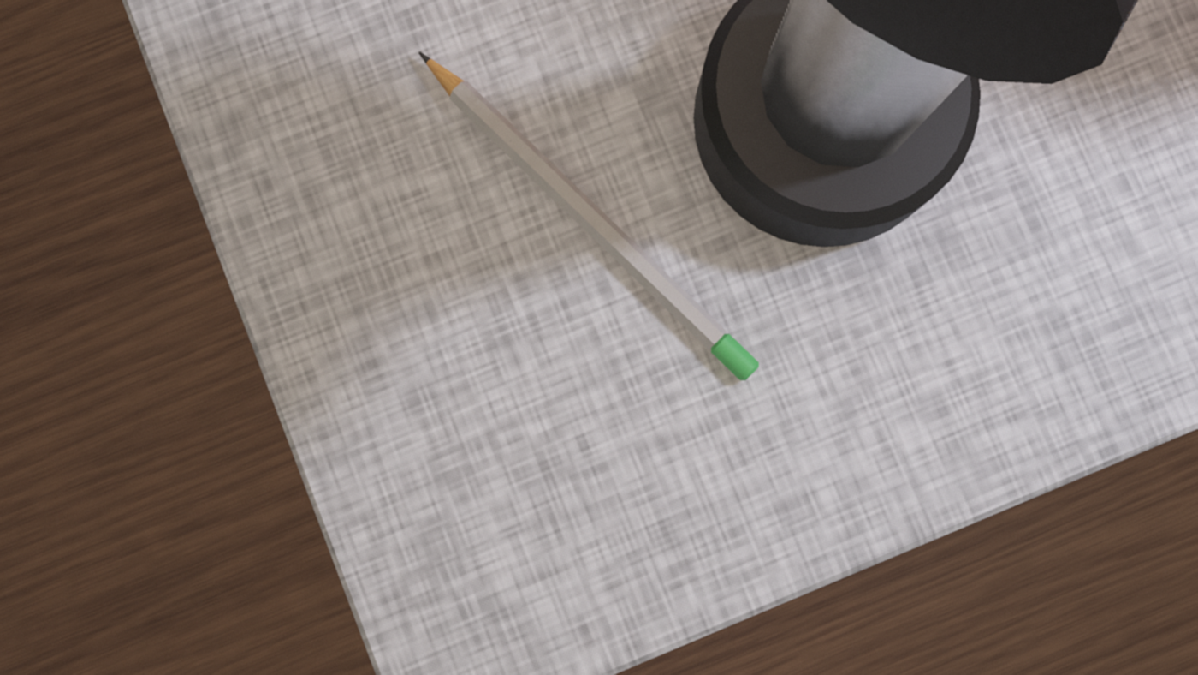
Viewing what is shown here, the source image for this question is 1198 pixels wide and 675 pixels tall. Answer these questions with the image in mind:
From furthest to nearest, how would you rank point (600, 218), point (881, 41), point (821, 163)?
point (600, 218) → point (821, 163) → point (881, 41)

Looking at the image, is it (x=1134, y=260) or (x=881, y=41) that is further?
(x=1134, y=260)

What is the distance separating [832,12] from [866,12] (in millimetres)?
38

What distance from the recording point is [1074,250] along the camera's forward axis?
1.169ft

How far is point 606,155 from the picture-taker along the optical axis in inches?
14.15

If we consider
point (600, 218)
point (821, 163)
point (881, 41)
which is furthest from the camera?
point (600, 218)

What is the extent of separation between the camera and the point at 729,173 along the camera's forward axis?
32.8 centimetres

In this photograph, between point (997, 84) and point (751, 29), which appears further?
point (997, 84)

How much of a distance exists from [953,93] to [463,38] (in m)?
0.153

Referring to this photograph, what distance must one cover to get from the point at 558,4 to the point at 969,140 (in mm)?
136

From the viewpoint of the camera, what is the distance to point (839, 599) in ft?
3.463

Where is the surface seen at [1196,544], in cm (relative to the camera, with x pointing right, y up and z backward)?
(56.1, -19.4, -106.1)

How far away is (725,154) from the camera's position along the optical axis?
1.070ft

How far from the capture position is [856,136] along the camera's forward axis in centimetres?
29.5

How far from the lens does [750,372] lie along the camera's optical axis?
34.4cm

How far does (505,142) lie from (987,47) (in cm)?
18.5

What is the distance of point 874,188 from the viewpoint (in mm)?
323

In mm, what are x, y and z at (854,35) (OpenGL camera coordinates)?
(54, 64, -240)

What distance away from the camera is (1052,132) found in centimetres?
36.0

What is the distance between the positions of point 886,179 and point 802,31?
0.071 m

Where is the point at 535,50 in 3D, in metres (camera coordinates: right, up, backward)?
(-0.020, 0.092, -0.363)

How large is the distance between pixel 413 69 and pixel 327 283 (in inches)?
2.90

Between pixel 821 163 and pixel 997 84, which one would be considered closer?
pixel 821 163
